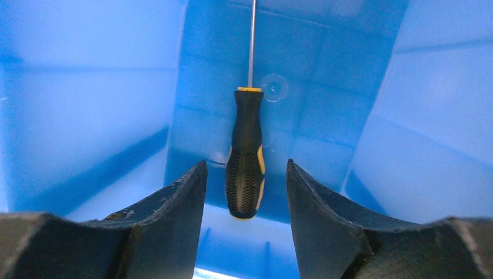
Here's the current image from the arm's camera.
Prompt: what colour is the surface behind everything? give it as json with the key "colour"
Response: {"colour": "blue"}

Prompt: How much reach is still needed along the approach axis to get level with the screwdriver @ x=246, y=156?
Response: Approximately 1.0 cm

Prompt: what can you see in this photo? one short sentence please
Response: there's a screwdriver lying in a plastic bin, with two gripper fingers at the bottom.

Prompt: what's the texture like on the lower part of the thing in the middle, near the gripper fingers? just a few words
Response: small bumpy grip pattern

